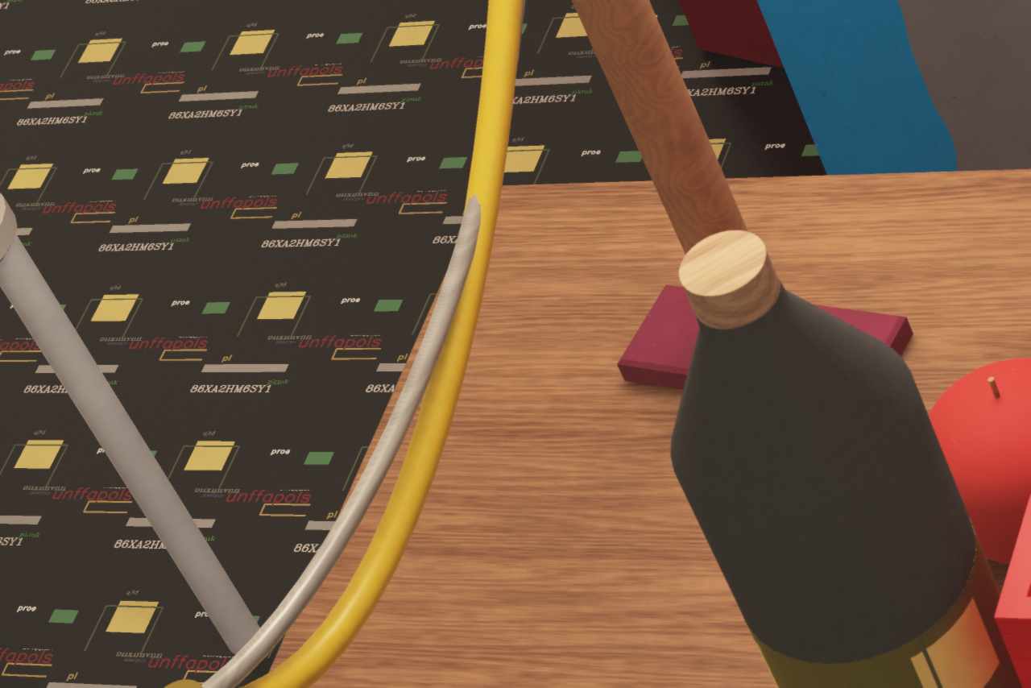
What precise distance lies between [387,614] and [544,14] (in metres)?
1.605

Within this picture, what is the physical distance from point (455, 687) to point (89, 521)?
4.509ft

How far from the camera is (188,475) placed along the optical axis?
285.3cm

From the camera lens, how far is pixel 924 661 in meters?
1.247

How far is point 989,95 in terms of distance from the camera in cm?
207.3

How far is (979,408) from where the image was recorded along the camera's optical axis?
1.415 meters

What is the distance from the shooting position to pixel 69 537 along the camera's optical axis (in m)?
2.851

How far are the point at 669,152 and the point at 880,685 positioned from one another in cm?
31.7

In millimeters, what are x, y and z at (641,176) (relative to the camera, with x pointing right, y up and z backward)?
(103, 137, -2914)

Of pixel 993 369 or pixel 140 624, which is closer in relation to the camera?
pixel 993 369

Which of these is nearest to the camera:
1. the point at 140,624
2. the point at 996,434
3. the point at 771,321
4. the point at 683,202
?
the point at 771,321

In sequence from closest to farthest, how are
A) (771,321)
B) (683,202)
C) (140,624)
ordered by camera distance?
1. (771,321)
2. (683,202)
3. (140,624)

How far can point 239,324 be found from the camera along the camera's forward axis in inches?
116.68

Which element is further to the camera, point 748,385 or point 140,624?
point 140,624

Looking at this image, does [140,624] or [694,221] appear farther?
[140,624]

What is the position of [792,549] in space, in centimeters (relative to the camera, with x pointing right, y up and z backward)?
(9.3, -6.9, -120.2)

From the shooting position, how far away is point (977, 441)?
4.620 ft

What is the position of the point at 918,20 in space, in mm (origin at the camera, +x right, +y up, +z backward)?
(231, 186, -2046)

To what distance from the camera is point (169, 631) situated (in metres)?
2.734

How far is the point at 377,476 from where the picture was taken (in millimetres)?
1353

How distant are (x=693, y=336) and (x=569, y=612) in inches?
5.88

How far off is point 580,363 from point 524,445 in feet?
0.168

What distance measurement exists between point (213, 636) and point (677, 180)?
4.214 feet
